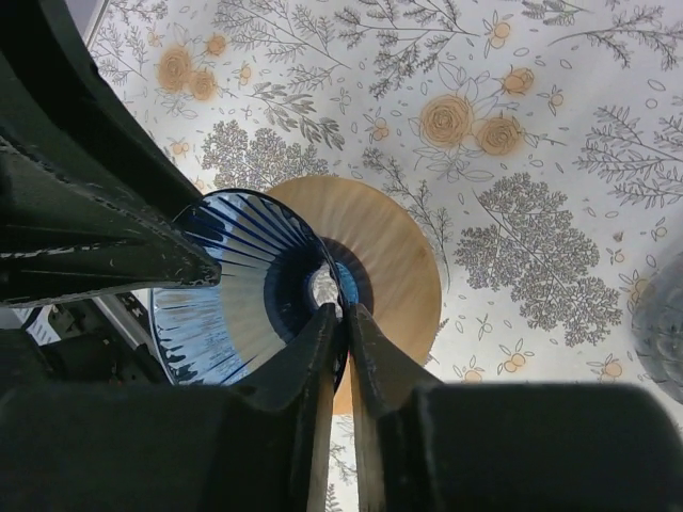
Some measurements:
Out of the dripper at [241, 293] and the spot at [295, 139], closest to the camera is the dripper at [241, 293].
How much farther the spot at [131, 335] is than the spot at [564, 31] from the camera: 18.9 cm.
In this photo, of the spot at [52, 208] and the spot at [365, 210], the more distant one is the spot at [365, 210].
Along the camera's viewing axis, the spot at [227, 342] is 19.6 cm out.
Seen from the camera, the spot at [258, 304] lies at a depth of 20.9 cm.
Straight-line distance, the spot at [295, 139] to the dripper at [241, 293]: 20.6 cm.
